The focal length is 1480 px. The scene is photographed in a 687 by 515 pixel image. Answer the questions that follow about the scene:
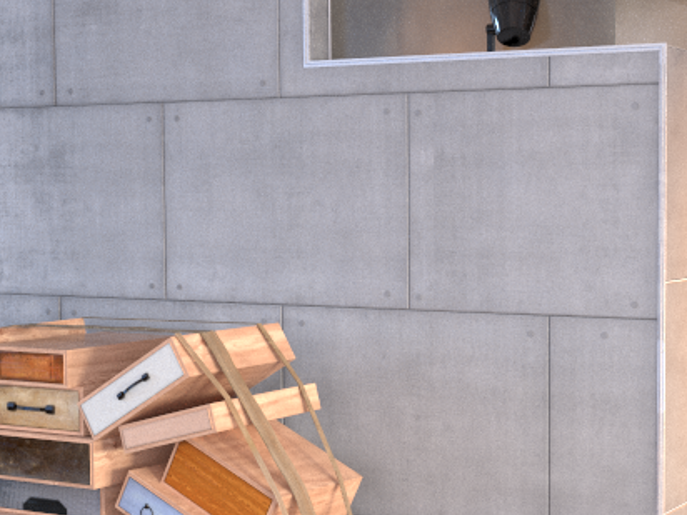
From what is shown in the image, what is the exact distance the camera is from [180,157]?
527 cm

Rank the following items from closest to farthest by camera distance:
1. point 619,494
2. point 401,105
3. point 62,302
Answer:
point 619,494
point 401,105
point 62,302

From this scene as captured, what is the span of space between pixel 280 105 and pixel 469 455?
4.38 ft

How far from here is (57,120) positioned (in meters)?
5.58

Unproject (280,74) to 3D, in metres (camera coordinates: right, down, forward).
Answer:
(-0.20, -0.61, 5.02)

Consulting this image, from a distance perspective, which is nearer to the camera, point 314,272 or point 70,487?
point 70,487

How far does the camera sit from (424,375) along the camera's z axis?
475cm

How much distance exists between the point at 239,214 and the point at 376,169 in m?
0.57

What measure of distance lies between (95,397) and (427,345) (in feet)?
3.41

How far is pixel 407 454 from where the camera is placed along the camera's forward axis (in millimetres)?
4797

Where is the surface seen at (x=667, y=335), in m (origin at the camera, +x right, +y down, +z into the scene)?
(0.97, 0.23, 4.34)

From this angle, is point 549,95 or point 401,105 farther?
point 401,105

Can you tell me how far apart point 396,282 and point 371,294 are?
4.1 inches

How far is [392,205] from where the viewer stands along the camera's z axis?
189 inches

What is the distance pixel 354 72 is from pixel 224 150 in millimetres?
587

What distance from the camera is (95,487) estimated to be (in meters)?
4.50

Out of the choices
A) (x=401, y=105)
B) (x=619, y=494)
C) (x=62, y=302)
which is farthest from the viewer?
(x=62, y=302)

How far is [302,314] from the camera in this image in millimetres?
5007

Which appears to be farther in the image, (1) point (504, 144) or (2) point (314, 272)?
(2) point (314, 272)

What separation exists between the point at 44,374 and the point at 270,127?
113cm

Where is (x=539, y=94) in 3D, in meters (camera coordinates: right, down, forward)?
(0.60, -0.50, 4.48)

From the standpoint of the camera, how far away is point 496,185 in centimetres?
458

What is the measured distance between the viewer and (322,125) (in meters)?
4.93
